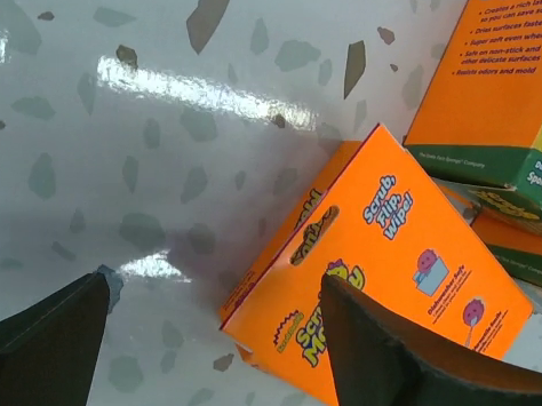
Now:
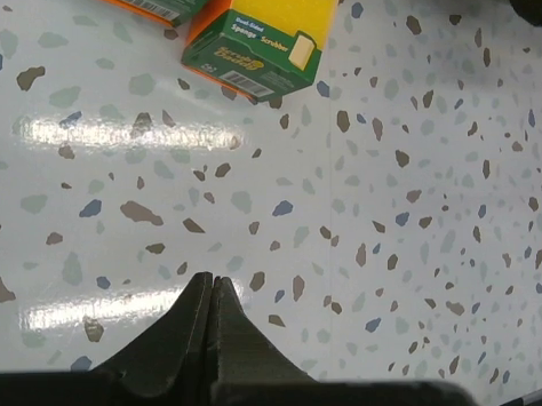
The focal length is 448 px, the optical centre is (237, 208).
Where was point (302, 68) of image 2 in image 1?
out of view
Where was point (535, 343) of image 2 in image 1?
out of view
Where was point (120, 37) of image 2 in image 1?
hidden
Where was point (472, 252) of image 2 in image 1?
out of view
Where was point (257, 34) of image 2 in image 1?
out of view
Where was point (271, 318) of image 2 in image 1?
out of view
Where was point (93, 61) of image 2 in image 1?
hidden
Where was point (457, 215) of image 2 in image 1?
out of view
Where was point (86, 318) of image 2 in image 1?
out of view
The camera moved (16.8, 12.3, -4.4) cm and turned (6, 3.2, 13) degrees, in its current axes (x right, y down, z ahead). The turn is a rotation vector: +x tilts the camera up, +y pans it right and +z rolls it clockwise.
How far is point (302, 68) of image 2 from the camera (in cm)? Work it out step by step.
Match in image 1: out of view, so can't triangulate
Estimated depth ≈ 28.1 cm
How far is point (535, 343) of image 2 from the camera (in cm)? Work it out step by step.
Match in image 1: out of view, so can't triangulate
Estimated depth ≈ 53.1 cm
